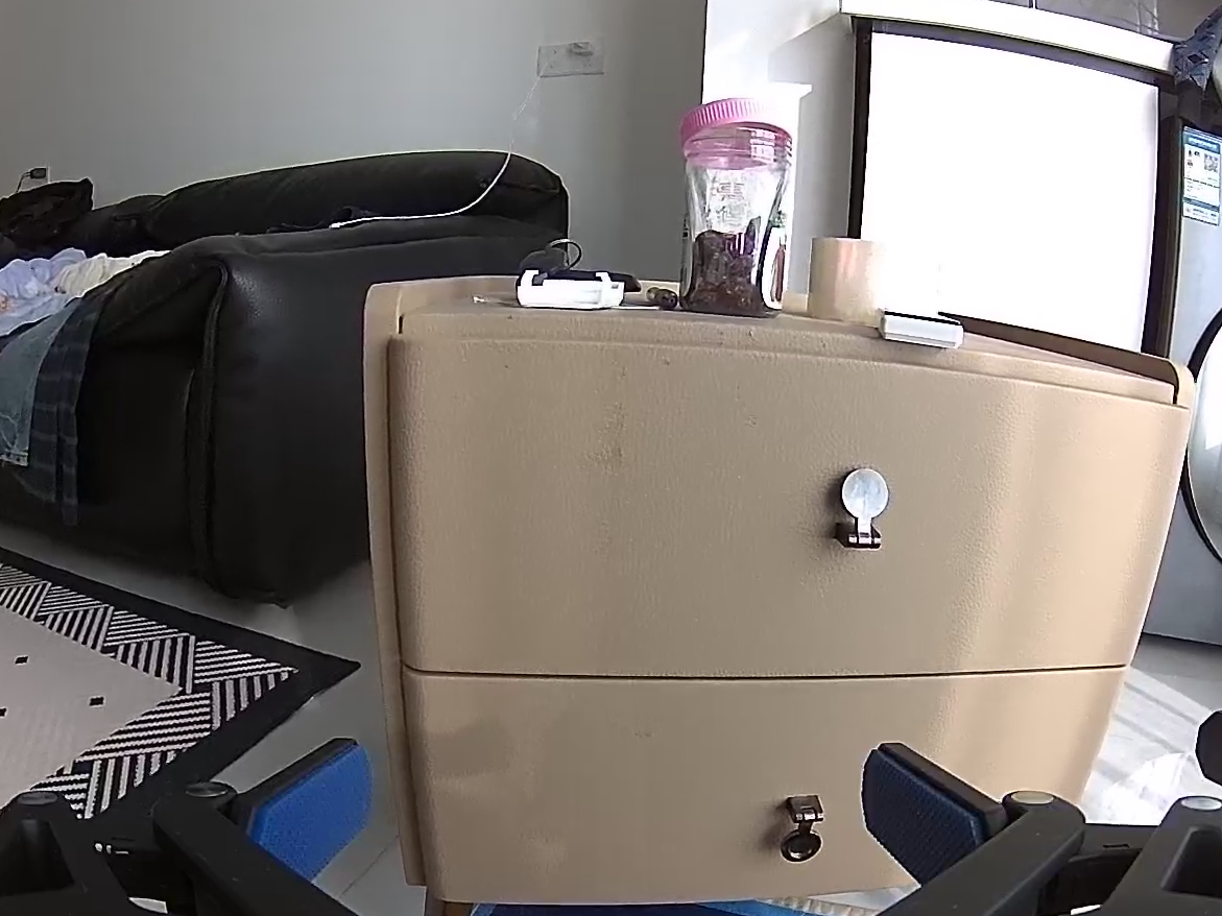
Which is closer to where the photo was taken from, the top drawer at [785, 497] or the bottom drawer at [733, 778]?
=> Looking at the top drawer at [785, 497] and the bottom drawer at [733, 778], the camera sits closer to the top drawer.
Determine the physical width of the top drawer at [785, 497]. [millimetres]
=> The real-world width of the top drawer at [785, 497] is close to 166 mm.
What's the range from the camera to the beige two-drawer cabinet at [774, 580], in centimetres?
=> In camera coordinates, the beige two-drawer cabinet at [774, 580] has a depth of 34.7 cm.
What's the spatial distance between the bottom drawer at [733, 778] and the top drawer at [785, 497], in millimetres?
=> The distance from the bottom drawer at [733, 778] to the top drawer at [785, 497] is 150 mm.
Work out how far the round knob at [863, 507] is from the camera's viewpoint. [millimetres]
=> Along the camera's viewing axis, the round knob at [863, 507] is 330 mm out.
